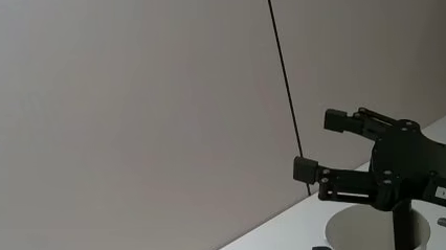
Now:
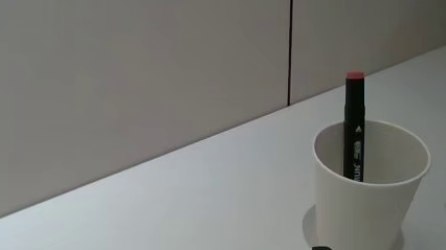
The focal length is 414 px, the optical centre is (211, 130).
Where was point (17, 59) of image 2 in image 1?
[63, 195]
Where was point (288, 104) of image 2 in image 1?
[308, 193]
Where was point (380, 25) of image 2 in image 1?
[379, 109]
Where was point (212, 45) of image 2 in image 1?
[227, 155]
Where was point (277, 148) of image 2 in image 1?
[303, 239]
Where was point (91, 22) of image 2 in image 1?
[121, 155]
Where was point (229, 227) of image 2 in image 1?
out of view
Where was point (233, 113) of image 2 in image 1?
[258, 212]
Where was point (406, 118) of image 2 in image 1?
hidden
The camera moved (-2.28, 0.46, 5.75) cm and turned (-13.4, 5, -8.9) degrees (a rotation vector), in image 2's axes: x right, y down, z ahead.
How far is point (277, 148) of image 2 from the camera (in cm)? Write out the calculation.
Match in image 1: (303, 239)
Lens distortion: small
With the camera's turn undone = (303, 239) rotated by (13.4, -5, 8.9) degrees = (253, 149)
Parallax in x = 253 − 277 = -24 px
Pixels from centre = 253 − 211 = 42 px
Depth = (focal length × move right − pixels from centre × move ahead) ÷ parallax = (414 × (-2.28) − 42 × 5.75) ÷ (-24) = (-943.92 − 241.5) ÷ (-24) = -1185.42 ÷ (-24) = 49.4 cm
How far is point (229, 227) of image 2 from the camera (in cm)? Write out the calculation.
Match in image 1: out of view, so can't triangulate
Estimated depth ≈ 40.1 cm
